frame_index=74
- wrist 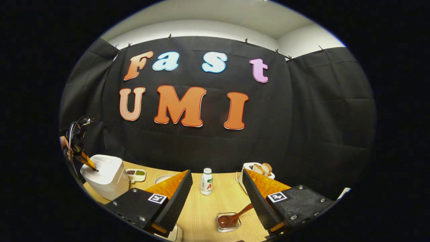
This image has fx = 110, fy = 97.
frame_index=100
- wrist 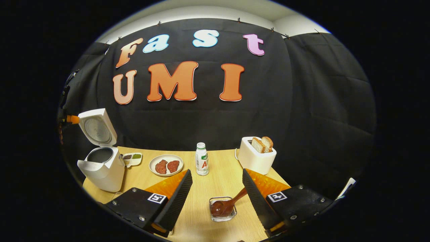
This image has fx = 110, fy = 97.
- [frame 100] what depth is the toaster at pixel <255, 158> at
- roughly 41.3 cm
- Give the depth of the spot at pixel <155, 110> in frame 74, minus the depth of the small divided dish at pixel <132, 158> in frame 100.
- 18.3 cm
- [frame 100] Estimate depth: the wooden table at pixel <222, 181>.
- roughly 43.9 cm
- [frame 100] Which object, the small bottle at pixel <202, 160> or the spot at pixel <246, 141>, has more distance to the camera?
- the spot at pixel <246, 141>
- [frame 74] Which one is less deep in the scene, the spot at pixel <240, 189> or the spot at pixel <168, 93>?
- the spot at pixel <240, 189>
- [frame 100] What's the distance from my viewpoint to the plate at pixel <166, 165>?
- roughly 51.6 cm
